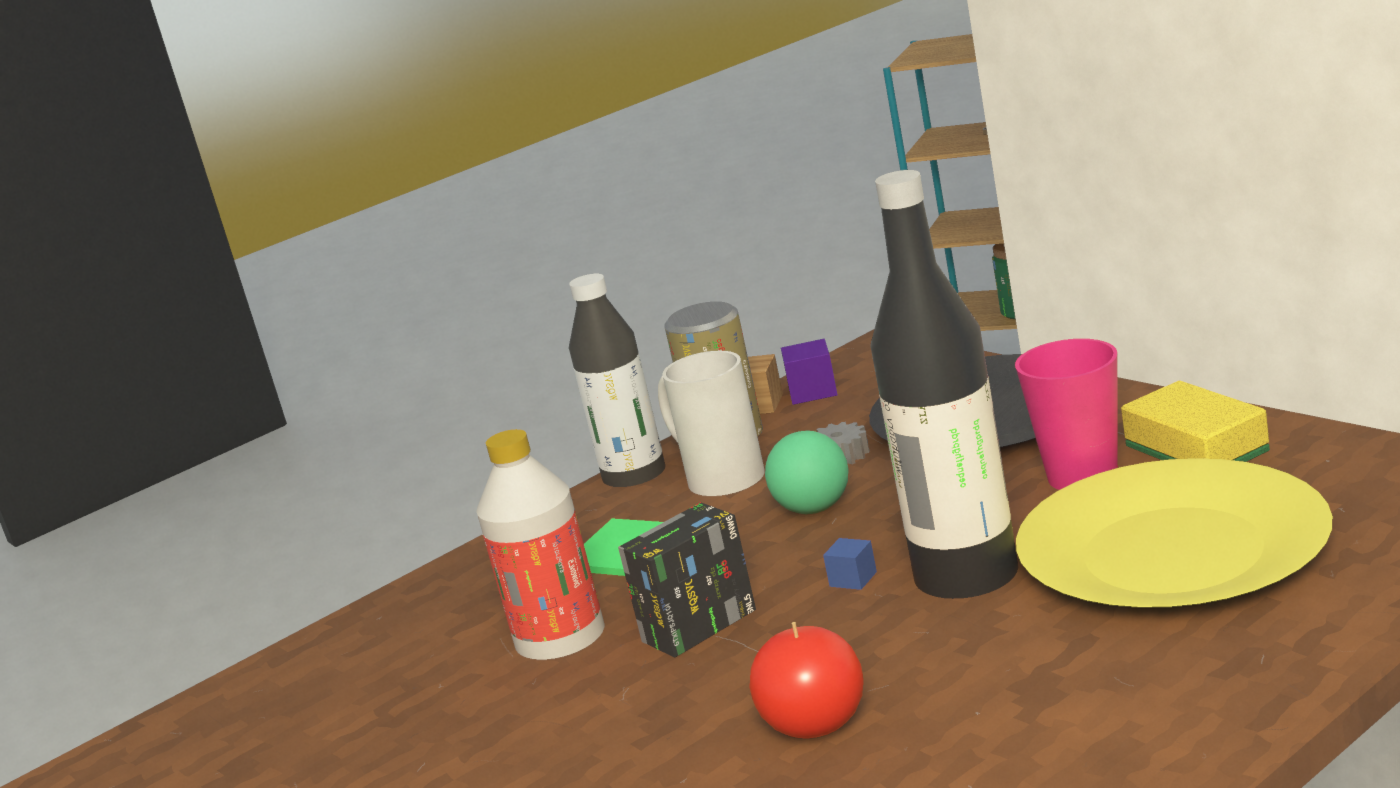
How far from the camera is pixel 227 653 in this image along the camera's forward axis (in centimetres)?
322.4

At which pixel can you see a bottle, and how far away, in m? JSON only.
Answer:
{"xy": [938, 412], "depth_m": 1.208}

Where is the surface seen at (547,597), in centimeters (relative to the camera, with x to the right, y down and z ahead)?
(-11.0, 14.7, 128.7)

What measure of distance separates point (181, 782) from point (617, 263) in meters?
3.724

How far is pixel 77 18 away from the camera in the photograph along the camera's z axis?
380.3cm

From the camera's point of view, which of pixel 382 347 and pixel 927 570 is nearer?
pixel 927 570

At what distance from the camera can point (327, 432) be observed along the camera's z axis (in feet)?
13.679

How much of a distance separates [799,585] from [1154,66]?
65.8 centimetres

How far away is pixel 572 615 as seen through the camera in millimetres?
1299

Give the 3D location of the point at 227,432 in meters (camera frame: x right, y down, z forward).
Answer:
(-1.106, 0.090, 4.178)

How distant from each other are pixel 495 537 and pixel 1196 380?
81.9 centimetres

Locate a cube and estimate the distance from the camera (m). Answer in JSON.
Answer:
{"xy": [809, 371], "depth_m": 1.639}

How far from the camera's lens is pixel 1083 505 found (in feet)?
4.343

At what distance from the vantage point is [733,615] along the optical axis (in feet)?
4.252

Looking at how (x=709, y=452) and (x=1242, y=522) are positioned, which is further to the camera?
(x=709, y=452)

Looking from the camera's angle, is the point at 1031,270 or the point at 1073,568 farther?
the point at 1031,270

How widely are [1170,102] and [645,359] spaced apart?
258.0cm

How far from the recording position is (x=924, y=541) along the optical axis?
49.49 inches

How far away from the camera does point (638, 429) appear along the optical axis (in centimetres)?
154.4
